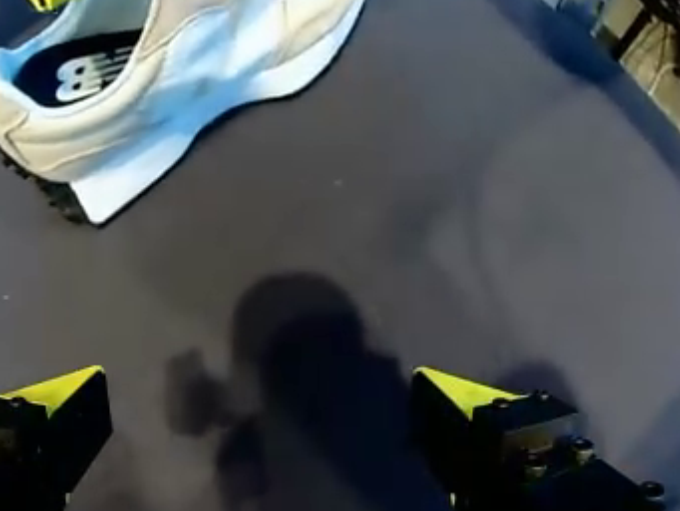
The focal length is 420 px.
(1) Give the depth of point <593, 244> relative to the camera. Report lengths in inches.
Solution: 10 in
(2) Camera distance of the shoe near <188, 48>, in inches?
Solution: 7 in
(3) Camera-to-point <50, 302> range, in inches?
Solution: 9 in
(4) The shoe near <188, 48> is how far from point <28, 192>, in inches?
Solution: 7 in
(5) Is point <196, 166> less than 4 in out from the lens?
Solution: nope
(6) Checking: how far is point <330, 88> from my camera right now, in inches?
Solution: 11 in
(7) Which is nearer to the camera, would you say: point <198, 484> or point <28, 192>?
Solution: point <198, 484>
(8) Let me know the depth of point <296, 436>. Report lengths in inches.
Solution: 9 in
